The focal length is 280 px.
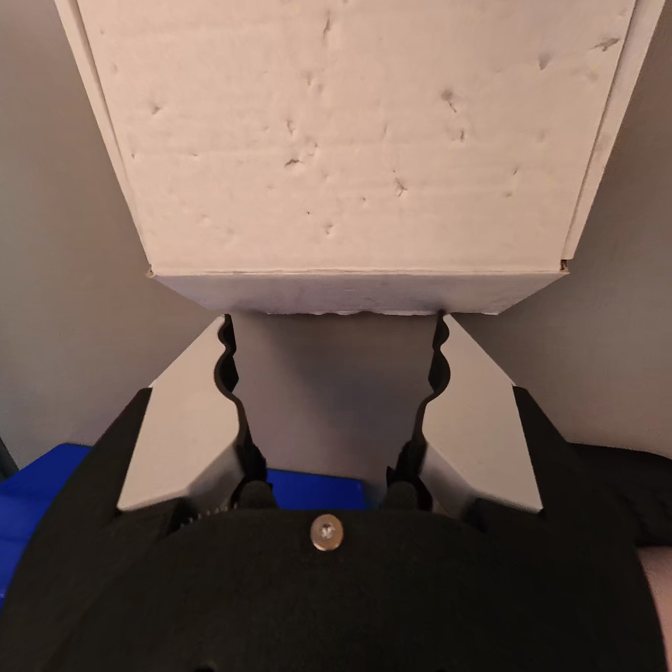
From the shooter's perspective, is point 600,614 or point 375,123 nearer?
point 600,614

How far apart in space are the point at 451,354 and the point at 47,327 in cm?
26.2

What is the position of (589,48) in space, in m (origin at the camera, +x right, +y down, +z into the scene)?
(0.063, -0.072, 0.070)

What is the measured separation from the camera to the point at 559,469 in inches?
2.52

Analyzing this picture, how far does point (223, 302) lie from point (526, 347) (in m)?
0.170

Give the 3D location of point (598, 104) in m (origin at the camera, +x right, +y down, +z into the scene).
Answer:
(0.069, -0.061, 0.074)

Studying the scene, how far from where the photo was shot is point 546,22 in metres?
0.069

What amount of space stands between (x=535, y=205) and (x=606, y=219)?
8.9 centimetres

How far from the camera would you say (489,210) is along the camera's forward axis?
0.085m

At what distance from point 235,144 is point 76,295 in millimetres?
176

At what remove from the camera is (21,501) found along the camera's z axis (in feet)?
0.632

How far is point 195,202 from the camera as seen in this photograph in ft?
0.294

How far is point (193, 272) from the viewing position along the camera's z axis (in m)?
0.098

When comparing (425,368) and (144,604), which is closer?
(144,604)

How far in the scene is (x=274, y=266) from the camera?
95 mm

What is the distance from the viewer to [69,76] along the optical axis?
0.133 metres

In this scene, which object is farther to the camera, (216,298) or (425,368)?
(425,368)

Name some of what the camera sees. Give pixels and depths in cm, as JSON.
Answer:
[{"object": "closed white mailer box", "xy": [345, 145], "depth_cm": 8.1}, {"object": "pale grey desk", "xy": [54, 254], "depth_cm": 17.3}]
